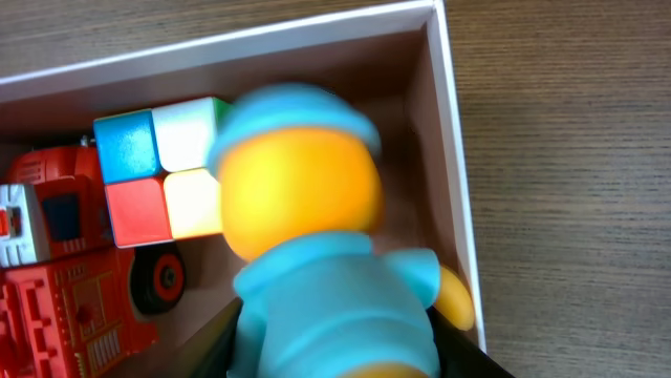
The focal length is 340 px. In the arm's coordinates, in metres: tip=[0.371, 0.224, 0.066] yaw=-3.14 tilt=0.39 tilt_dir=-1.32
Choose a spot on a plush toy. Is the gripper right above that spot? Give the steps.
Plush toy: pixel (333, 319)
Going straight down, the gripper lands at: (347, 251)
Error right in the picture ≈ 0.004 m
Error up in the picture ≈ 0.012 m, ignoring height (the point only appears below the landing spot because of the viewpoint)
Picture right, in the arm's axes = (cos(yaw), sin(yaw)) = (cos(-3.14), sin(-3.14)) = (-1.000, -0.002)
Picture up, in the arm's axes = (-sin(yaw), cos(yaw)) = (0.002, -1.000)
Move = error right * picture right + error up * picture up = 0.004 * (-1.000, -0.002) + 0.012 * (0.002, -1.000) = (-0.004, -0.012) m
Goal = tip + move = (0.371, 0.224) + (-0.004, -0.012) = (0.367, 0.212) m
Length of the move = sqrt((-0.004)^2 + (-0.012)^2) = 0.013 m
Lined up (within 0.02 m)? 0.013 < 0.02, so yes
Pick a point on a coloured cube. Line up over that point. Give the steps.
Coloured cube: pixel (185, 120)
Going straight down, the gripper lands at: (347, 251)
Error right in the picture ≈ -0.056 m
Error up in the picture ≈ 0.058 m
Picture right, in the arm's axes = (cos(yaw), sin(yaw)) = (cos(-3.14), sin(-3.14)) = (-1.000, -0.002)
Picture up, in the arm's axes = (-sin(yaw), cos(yaw)) = (0.002, -1.000)
Move = error right * picture right + error up * picture up = -0.056 * (-1.000, -0.002) + 0.058 * (0.002, -1.000) = (0.056, -0.058) m
Goal = tip + move = (0.371, 0.224) + (0.056, -0.058) = (0.427, 0.166) m
Length of the move = sqrt(0.056^2 + (-0.058)^2) = 0.081 m
Lined up to begin with (within 0.02 m)? 0.081 >= 0.02, so no
